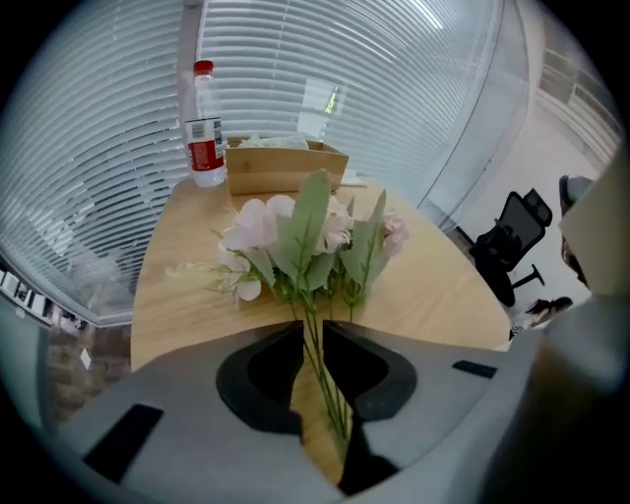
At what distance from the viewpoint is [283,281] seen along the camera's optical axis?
13.5cm

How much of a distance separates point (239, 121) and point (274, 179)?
172mm

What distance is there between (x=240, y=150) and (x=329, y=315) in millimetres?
252

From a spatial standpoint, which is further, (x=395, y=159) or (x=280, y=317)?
(x=395, y=159)

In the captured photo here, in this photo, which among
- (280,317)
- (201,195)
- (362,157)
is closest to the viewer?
(280,317)

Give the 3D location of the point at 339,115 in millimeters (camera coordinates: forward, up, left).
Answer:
(303, 352, -63)

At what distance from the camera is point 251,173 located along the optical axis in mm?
220

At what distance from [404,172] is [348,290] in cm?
65.6

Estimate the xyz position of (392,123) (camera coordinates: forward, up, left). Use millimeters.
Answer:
(358, 412, -250)

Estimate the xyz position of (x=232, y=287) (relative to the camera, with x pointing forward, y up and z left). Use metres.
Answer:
(0.135, -0.037, 0.081)

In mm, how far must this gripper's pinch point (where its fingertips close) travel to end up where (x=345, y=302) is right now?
49

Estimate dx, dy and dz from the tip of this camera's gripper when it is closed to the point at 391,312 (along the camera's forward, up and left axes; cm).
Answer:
(4.2, -1.7, -8.0)

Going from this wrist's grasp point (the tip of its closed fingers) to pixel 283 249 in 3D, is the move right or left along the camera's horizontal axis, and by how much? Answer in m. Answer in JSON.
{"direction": "left", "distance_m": 0.031}

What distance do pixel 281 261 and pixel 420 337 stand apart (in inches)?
6.94

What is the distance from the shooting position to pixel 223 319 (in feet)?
0.374

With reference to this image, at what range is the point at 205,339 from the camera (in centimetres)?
9.8

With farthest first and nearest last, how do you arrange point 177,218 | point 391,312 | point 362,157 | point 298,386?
point 362,157
point 177,218
point 391,312
point 298,386

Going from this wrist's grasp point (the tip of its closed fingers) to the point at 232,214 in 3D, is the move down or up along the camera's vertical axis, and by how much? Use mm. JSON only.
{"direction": "up", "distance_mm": 110}

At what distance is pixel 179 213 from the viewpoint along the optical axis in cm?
18.6

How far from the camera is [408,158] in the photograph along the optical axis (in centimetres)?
49.5

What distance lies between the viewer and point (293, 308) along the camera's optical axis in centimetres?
13.7

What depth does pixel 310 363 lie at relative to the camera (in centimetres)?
10.9

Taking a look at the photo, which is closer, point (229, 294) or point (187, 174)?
point (229, 294)

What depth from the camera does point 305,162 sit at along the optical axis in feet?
0.798

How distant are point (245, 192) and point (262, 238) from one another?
0.179 m

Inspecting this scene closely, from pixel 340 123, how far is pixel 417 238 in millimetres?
351

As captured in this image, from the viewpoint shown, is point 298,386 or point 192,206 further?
point 192,206
